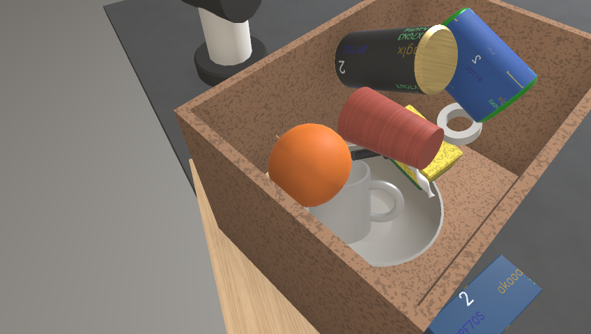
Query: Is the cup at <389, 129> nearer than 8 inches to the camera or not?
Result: No
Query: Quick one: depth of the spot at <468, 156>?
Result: 22.1 inches
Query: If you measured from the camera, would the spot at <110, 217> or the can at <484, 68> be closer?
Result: The can at <484, 68>
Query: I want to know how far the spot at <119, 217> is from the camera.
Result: 54.2 inches
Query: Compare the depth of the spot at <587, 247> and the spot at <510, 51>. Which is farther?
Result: The spot at <587, 247>
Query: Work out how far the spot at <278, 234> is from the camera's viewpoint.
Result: 12.0 inches
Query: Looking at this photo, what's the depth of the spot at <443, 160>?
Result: 17.6 inches
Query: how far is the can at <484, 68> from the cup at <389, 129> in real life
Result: 4.7 inches
